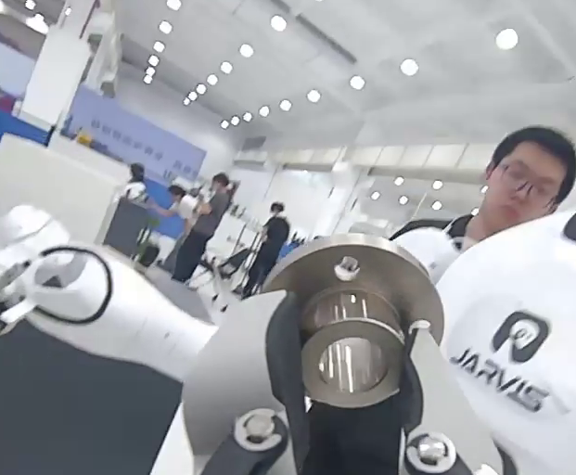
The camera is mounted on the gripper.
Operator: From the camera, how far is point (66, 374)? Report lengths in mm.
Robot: ~1141 millimeters.
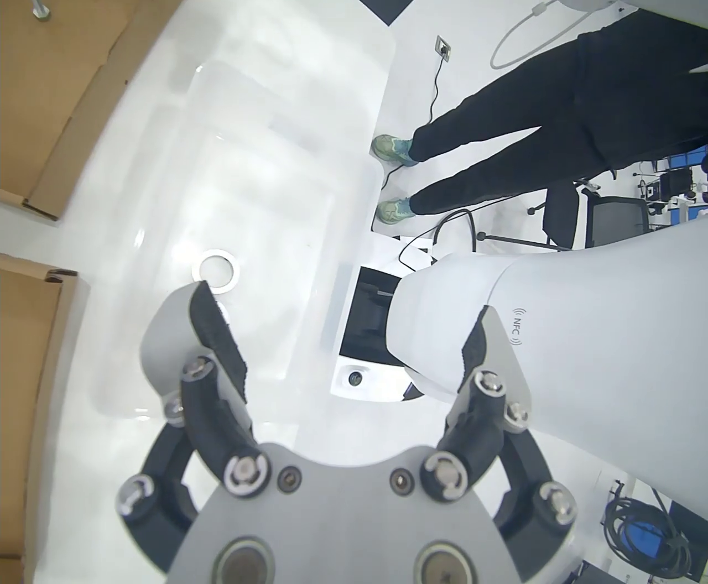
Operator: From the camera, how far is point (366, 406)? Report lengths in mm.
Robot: ~1323 millimeters.
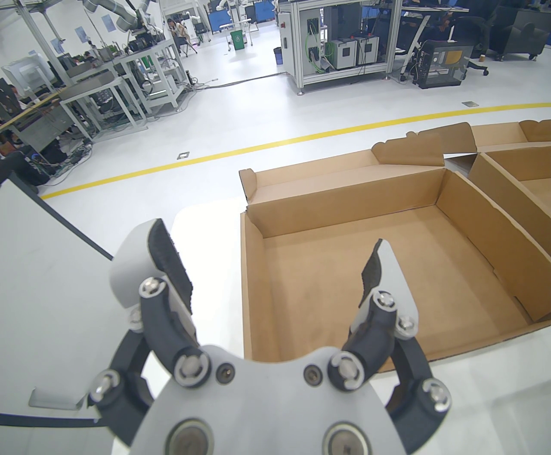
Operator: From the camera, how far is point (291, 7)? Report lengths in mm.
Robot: ~1968 millimeters.
